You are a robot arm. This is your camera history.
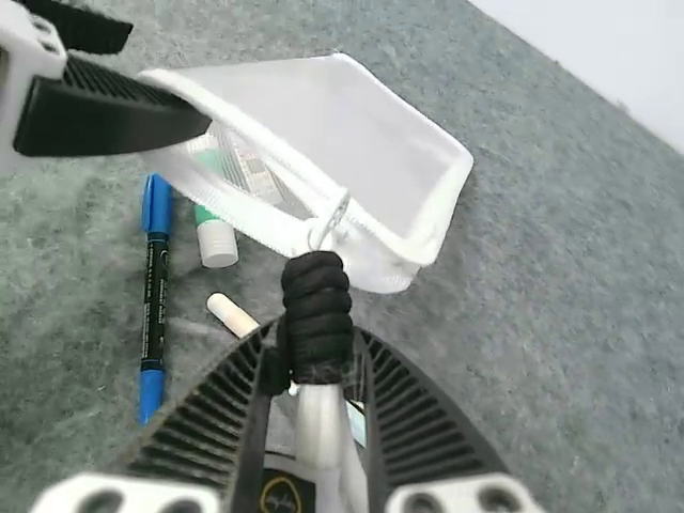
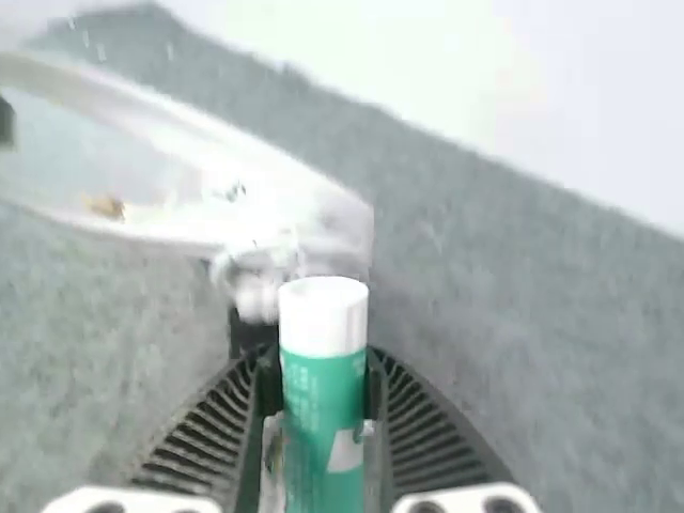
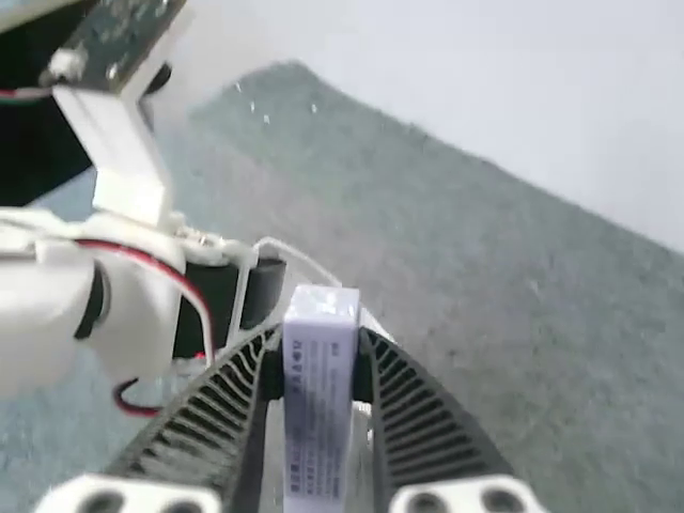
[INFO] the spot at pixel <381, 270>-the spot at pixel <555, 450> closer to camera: the spot at pixel <555, 450>
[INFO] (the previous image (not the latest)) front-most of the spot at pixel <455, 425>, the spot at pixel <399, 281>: the spot at pixel <455, 425>
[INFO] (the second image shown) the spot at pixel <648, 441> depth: 259 millimeters
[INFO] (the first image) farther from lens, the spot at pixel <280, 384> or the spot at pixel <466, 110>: the spot at pixel <466, 110>
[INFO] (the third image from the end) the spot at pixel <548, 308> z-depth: 309 millimeters
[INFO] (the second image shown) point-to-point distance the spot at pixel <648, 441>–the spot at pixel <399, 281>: 172 millimeters
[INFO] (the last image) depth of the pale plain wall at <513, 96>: 562 millimeters
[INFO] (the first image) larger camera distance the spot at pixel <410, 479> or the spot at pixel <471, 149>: the spot at pixel <471, 149>
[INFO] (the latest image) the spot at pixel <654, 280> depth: 525 millimeters
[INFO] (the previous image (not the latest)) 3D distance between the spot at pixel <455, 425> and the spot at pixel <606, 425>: 214 millimeters
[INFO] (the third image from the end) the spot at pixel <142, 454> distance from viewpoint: 82 millimeters
